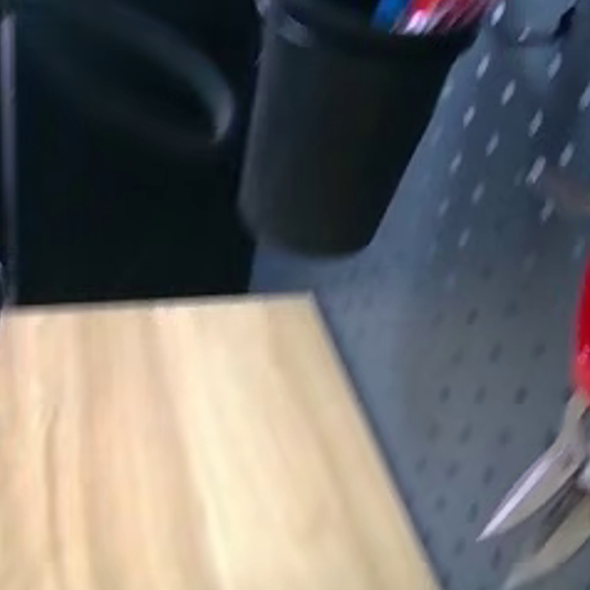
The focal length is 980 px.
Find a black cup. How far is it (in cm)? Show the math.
Position in the image: (348, 88)
Endpoints: (258, 84), (438, 100)
Span in pixels = sqrt((438 - 258)^2 + (100 - 84)^2) = 181 px
Actual span: about 6.6 cm
Distance from the camera = focal length * actual span / span in pixels = 980 * 6.6 / 181 = 35.7 cm
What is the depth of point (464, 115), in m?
0.411
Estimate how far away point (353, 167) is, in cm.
36.2
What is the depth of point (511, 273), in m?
0.378
